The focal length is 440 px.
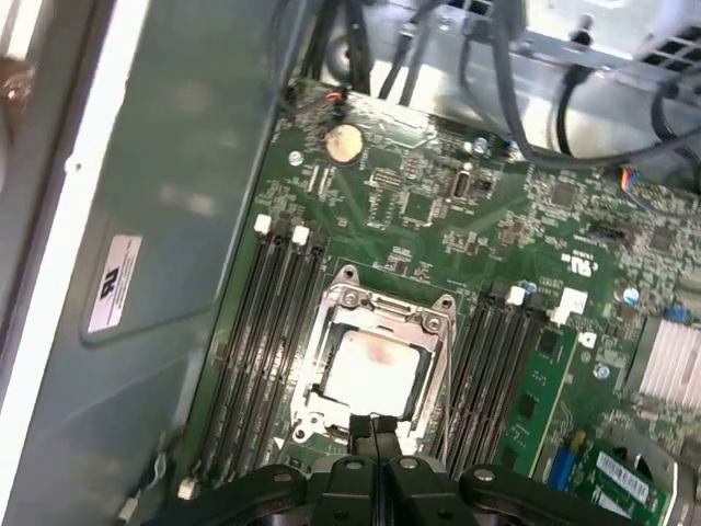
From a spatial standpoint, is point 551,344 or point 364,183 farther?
point 364,183

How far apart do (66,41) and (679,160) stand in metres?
0.290

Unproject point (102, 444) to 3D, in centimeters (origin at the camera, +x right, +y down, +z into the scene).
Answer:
(-9.0, 6.5, 15.8)

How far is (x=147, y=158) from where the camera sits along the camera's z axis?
0.129 m

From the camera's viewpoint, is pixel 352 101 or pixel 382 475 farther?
pixel 352 101

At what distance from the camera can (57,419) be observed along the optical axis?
124 mm

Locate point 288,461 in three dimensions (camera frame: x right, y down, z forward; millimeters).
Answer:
(-33, 108, 242)

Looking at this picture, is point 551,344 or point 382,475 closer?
point 382,475

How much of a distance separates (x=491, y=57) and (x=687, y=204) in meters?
0.135

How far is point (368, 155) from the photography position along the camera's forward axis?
237 millimetres

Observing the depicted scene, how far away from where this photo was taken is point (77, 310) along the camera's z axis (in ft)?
0.382

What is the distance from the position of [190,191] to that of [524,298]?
0.169 metres

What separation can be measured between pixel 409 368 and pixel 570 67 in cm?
19.2

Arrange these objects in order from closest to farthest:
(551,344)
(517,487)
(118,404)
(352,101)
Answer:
1. (517,487)
2. (118,404)
3. (551,344)
4. (352,101)

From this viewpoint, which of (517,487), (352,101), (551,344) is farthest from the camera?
(352,101)

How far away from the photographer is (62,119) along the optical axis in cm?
9.1

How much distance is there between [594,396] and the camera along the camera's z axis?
0.237 m

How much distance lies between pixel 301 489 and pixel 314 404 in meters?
0.133

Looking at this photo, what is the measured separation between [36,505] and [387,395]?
0.505ft

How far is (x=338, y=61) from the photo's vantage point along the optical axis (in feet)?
0.824

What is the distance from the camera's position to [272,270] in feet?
0.777

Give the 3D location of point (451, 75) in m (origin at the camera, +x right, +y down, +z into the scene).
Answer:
(0.060, -0.111, 0.249)

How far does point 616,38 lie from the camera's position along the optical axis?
15.3cm
